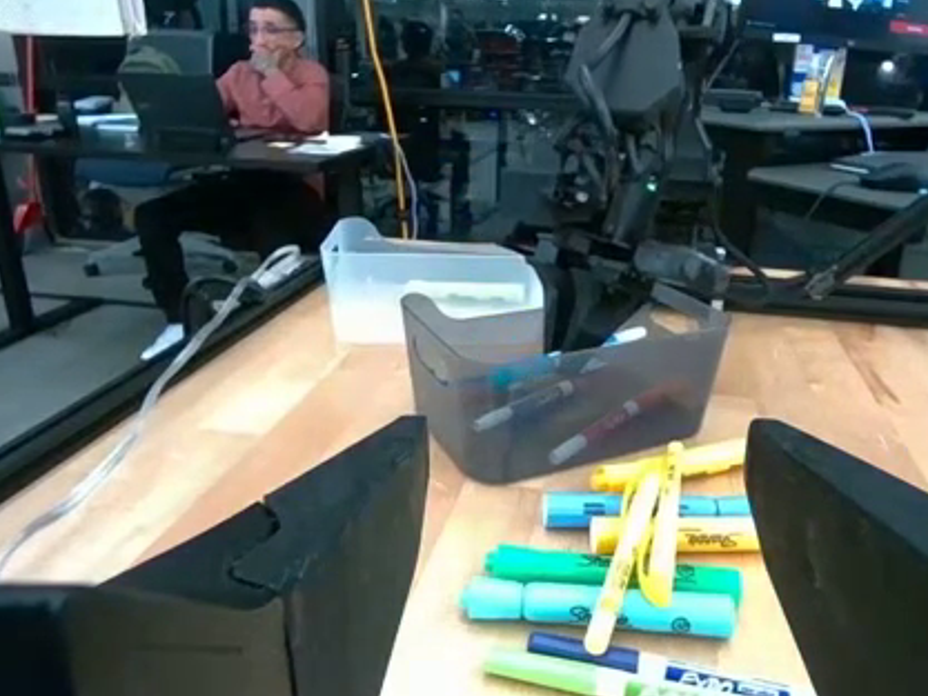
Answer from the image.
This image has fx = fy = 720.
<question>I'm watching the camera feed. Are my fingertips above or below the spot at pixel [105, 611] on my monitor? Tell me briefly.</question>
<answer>In the photo, the fingertips are above the spot at pixel [105, 611].</answer>
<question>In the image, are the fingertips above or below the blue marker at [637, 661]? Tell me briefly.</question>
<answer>In the image, the fingertips are above the blue marker at [637, 661].</answer>
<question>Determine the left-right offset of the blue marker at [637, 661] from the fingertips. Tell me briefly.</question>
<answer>For the blue marker at [637, 661]: 3.6 cm right.</answer>
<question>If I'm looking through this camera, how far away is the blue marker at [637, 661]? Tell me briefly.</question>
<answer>I'd estimate 29.2 cm.</answer>
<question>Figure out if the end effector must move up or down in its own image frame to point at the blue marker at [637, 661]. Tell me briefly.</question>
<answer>Down, in the camera frame.</answer>
